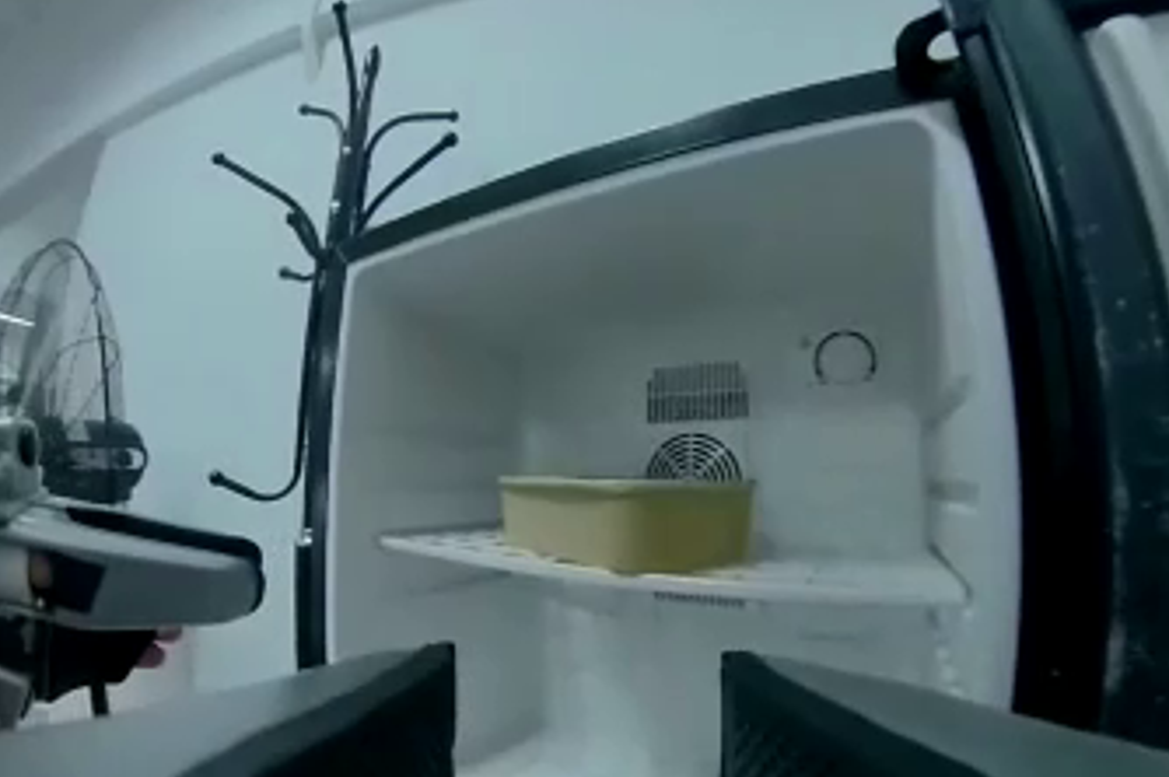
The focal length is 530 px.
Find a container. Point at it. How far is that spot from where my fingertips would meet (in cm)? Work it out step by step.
Where the fingertips would meet: at (550, 646), depth ~ 10.7 cm
Container: at (628, 523), depth ~ 25.6 cm
Ahead = object depth - fingertip depth = 25.6 - 10.7 = 14.9 cm
Right of the fingertips ~ 2.9 cm
Down from the fingertips ~ 0.9 cm
Distance = sqrt(ahead**2 + right**2 + down**2) = sqrt(14.9**2 + 2.9**2 + 0.9**2) = 15.2 cm
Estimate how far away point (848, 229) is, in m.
0.247
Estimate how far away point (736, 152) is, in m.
0.215
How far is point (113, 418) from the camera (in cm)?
79.6
